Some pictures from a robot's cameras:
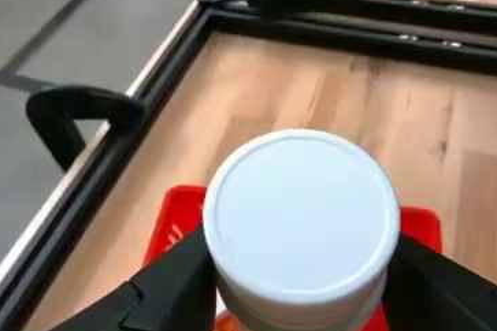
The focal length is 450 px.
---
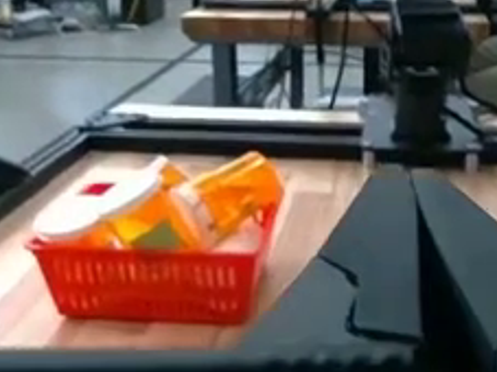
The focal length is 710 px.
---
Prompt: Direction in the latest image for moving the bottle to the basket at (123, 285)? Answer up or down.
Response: Down.

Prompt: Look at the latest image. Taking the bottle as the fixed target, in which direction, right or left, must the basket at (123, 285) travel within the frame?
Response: Right.

